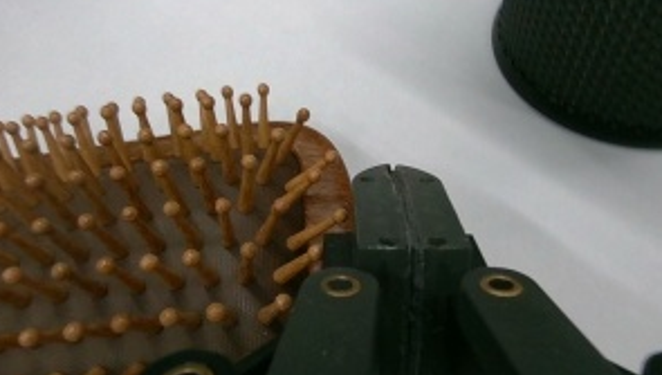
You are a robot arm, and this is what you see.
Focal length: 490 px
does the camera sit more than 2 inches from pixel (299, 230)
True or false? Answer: True.
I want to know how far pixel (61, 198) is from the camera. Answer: I'd say 10.5 centimeters.
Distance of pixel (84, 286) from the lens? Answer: Maybe 9.6 centimeters.
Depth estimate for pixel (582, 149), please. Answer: The camera is 13.4 centimeters from pixel (582, 149).
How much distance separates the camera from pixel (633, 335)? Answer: 10.7 centimeters, roughly.
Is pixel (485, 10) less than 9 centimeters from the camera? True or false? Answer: False.
